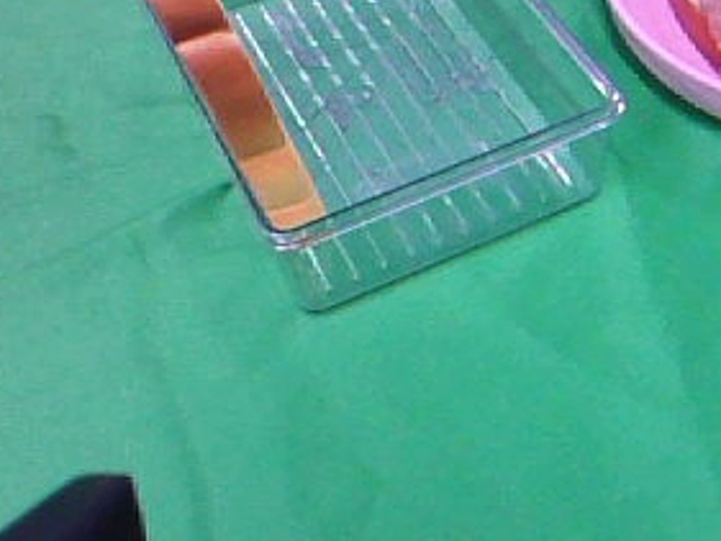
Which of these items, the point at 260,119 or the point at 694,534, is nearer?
the point at 694,534

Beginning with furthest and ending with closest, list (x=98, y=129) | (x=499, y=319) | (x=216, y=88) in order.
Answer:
(x=98, y=129), (x=499, y=319), (x=216, y=88)

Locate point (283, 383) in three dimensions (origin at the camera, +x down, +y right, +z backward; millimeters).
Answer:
(38, -25, -433)

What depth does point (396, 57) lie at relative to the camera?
20.77 inches

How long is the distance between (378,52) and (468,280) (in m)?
0.13

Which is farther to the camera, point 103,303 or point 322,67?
point 322,67

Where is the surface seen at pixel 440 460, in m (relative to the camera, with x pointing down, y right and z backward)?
(0.060, 0.025, -0.406)

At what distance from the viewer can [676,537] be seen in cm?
37.8

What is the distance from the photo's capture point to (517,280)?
447mm

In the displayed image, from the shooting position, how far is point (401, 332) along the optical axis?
0.44 metres

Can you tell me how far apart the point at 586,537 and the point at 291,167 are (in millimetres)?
160

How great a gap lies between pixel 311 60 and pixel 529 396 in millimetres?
192

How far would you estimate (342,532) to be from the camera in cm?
39.5

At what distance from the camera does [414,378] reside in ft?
1.40

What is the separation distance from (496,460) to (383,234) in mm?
86

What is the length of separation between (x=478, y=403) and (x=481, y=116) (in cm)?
13.3

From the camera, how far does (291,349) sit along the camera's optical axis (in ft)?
1.45

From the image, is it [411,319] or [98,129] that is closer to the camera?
[411,319]

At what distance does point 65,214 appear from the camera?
496mm

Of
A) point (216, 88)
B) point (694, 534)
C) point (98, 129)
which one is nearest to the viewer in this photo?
point (694, 534)

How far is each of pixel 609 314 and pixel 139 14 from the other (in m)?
0.26

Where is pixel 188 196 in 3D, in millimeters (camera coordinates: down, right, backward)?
(-28, -64, -493)

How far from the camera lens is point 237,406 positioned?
430 mm
